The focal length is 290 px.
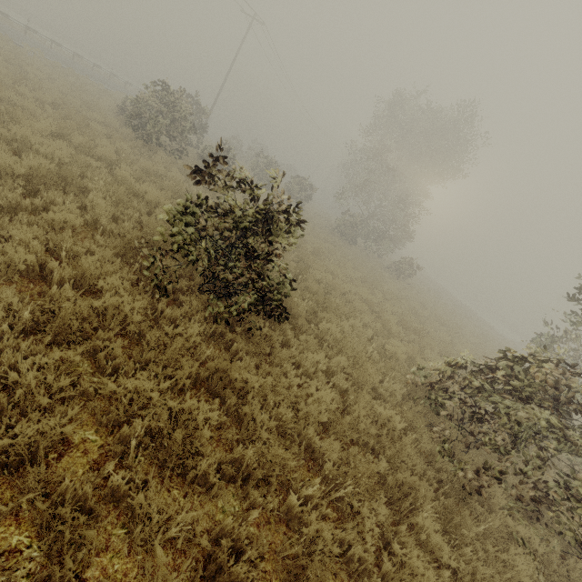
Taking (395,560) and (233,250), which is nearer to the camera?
(395,560)

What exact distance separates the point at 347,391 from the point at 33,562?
5120 millimetres

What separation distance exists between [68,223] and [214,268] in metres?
2.79

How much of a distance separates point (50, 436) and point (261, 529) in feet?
7.54

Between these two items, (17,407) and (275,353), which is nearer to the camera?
(17,407)

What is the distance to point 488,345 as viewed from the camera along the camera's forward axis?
67.8ft

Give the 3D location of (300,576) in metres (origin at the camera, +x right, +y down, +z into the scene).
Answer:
(0.09, 2.71, 2.75)

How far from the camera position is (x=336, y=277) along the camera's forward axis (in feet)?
42.5

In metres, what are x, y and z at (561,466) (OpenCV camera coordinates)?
(7.91, 5.14, 8.51)

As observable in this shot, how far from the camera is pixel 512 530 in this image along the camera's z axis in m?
4.93

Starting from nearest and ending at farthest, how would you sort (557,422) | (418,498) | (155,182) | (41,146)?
1. (418,498)
2. (557,422)
3. (41,146)
4. (155,182)

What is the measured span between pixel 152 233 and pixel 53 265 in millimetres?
2190

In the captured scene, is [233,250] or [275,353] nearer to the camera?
[233,250]

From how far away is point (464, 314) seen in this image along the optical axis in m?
27.3

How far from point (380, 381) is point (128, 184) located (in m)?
8.71

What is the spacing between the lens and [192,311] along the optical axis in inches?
207

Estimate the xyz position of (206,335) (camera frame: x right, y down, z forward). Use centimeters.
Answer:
(-149, 78, 516)

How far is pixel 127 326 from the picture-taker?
164 inches

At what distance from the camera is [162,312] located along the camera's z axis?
4.99 meters

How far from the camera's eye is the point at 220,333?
17.9 feet

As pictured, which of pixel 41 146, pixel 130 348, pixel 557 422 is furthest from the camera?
pixel 41 146

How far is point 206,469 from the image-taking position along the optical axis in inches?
122

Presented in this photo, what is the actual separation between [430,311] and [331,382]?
15.7 metres
